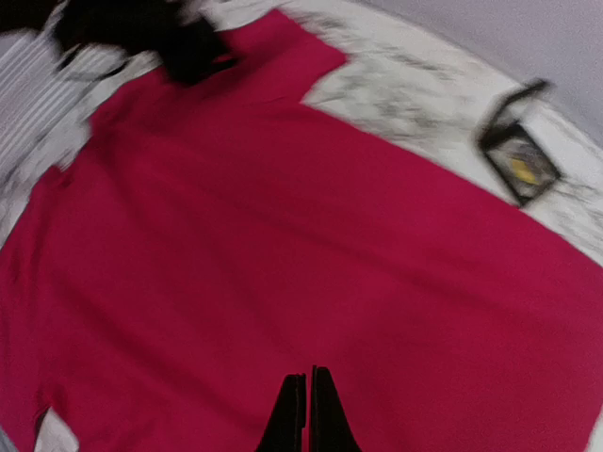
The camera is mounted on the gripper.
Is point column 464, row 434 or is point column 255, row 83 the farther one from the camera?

The more distant is point column 255, row 83.

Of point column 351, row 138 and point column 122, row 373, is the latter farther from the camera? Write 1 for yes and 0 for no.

0

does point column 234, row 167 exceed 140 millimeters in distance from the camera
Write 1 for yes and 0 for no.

1

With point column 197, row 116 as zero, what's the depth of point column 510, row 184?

Estimated -81 millimeters.

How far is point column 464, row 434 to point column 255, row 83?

approx 397 millimeters

